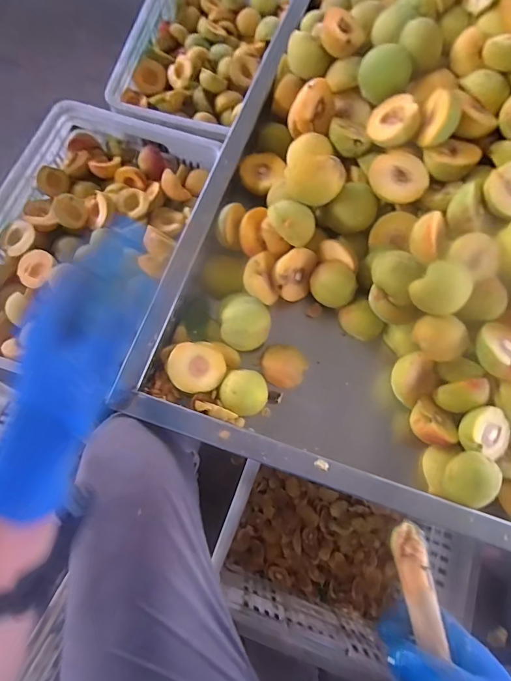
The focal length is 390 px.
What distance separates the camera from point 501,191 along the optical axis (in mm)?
440

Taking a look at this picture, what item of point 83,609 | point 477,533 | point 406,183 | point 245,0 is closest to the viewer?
point 83,609

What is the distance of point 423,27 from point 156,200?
49.0cm

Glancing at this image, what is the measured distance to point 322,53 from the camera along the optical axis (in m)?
0.53

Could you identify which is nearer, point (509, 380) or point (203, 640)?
point (203, 640)

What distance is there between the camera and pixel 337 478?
459 mm

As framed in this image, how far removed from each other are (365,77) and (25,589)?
25.11 inches

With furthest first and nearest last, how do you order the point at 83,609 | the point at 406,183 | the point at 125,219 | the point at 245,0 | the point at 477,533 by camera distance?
the point at 245,0, the point at 125,219, the point at 406,183, the point at 477,533, the point at 83,609

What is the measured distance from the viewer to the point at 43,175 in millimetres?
744

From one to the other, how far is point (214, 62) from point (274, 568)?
104.5 centimetres

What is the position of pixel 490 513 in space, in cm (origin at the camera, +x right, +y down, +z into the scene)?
(25.6, 18.8, 42.4)

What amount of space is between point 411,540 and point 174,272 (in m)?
0.36

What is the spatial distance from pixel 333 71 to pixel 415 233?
10.83 inches

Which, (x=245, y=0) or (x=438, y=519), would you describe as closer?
(x=438, y=519)

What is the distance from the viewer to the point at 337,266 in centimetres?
47.8

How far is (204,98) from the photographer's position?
2.674ft

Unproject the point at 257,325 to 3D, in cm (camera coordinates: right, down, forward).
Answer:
(0.2, -1.8, 47.2)

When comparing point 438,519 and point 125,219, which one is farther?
point 125,219

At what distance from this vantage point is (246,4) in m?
0.91

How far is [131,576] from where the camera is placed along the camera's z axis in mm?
357

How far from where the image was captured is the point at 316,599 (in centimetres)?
70.3

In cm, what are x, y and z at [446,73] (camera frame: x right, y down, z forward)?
(24.0, -33.6, 49.0)

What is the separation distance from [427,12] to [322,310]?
0.42m
